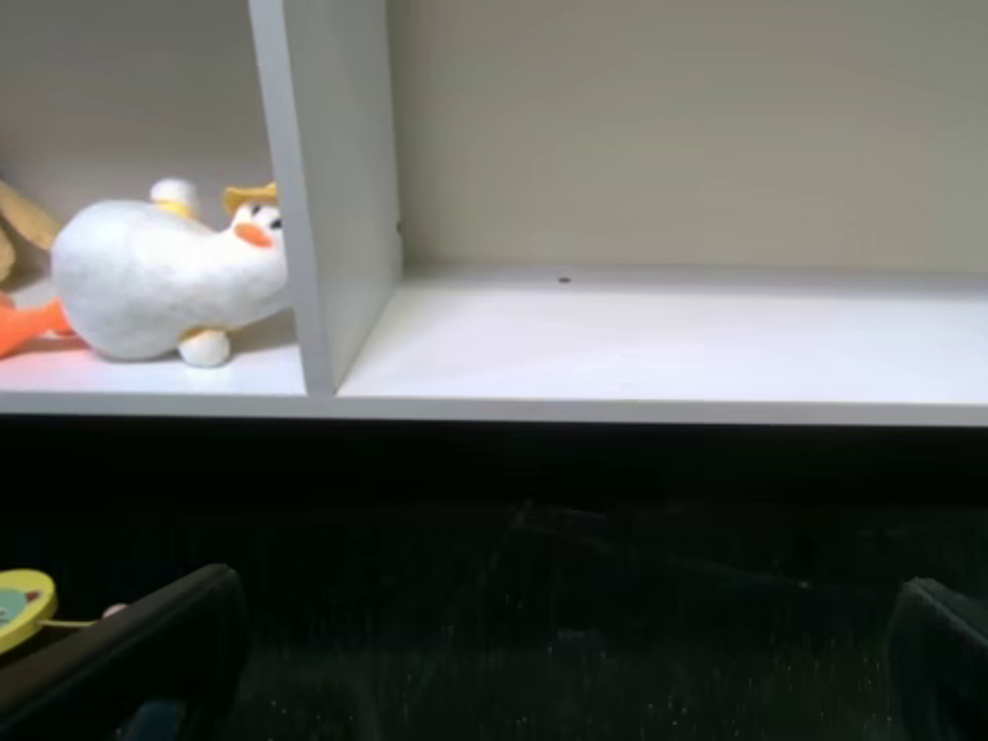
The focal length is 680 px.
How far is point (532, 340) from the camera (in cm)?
37.2
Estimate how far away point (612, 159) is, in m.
0.454
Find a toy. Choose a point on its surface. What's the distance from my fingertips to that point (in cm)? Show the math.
Where the fingertips would meet: pixel (570, 584), depth ~ 9.9 cm
Toy: pixel (167, 280), depth ~ 32.2 cm
Forward = object depth - fingertip depth = 32.2 - 9.9 = 22.3 cm
Right of the fingertips ~ -19.3 cm
Down from the fingertips ~ -7.7 cm
Distance = sqrt(forward**2 + right**2 + down**2) = sqrt(22.3**2 + (-19.3)**2 + (-7.7)**2) = 30.5 cm
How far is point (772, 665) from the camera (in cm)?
29.7
